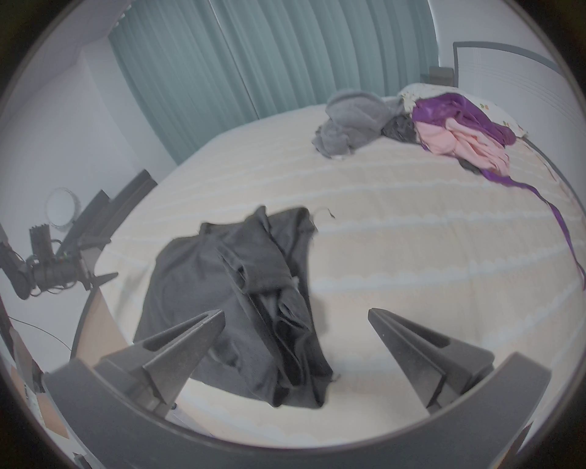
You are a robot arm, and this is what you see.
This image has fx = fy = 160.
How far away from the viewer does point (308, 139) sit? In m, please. about 0.433 metres
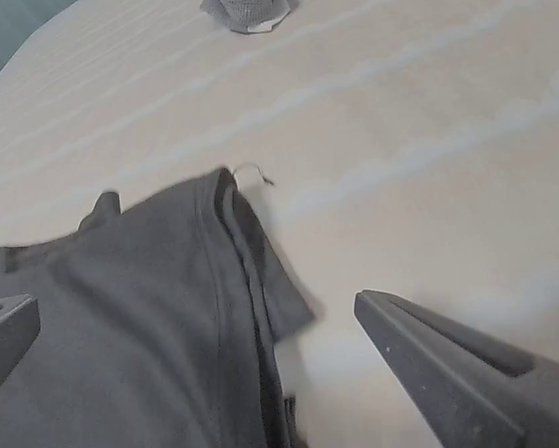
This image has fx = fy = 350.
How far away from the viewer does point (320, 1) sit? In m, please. about 0.276 metres
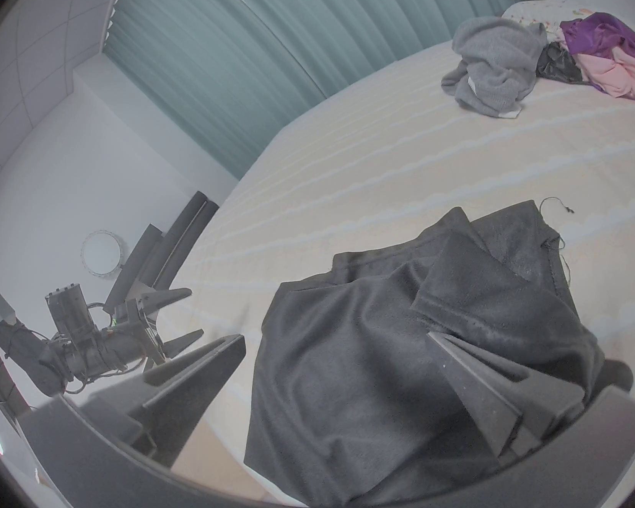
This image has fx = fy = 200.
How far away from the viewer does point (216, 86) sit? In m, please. about 1.322 metres
